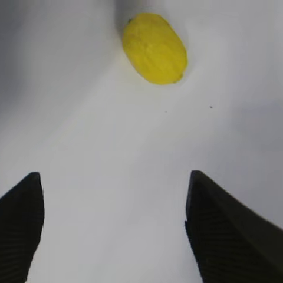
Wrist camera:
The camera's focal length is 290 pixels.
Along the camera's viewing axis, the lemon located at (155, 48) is 23.8 centimeters out.
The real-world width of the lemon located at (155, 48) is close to 4.5 centimeters.
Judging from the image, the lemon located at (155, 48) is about 6.6 centimeters long.
